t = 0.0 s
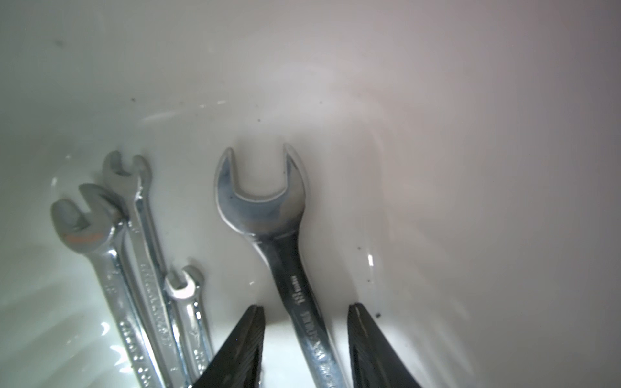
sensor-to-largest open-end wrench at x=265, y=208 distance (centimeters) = 8.2
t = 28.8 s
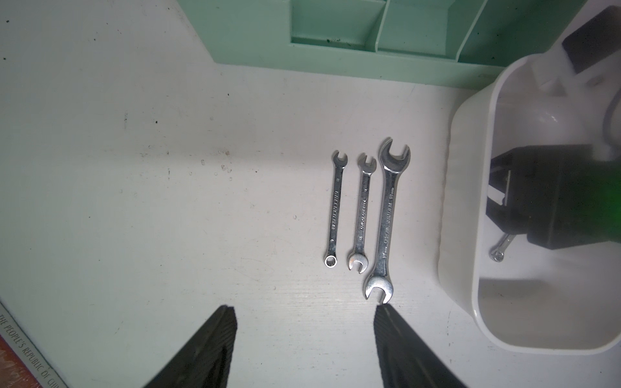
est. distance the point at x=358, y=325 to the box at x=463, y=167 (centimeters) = 19.6
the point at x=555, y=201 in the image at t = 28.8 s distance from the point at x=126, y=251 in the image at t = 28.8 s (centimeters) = 37.8
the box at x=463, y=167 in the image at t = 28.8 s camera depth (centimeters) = 21.7
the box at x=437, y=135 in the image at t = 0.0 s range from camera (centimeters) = 7.6
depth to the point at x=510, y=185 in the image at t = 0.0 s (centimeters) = 7.9
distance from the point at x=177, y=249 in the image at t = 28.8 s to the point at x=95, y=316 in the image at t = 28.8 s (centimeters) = 10.9
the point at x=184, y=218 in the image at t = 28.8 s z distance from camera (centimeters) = 23.4
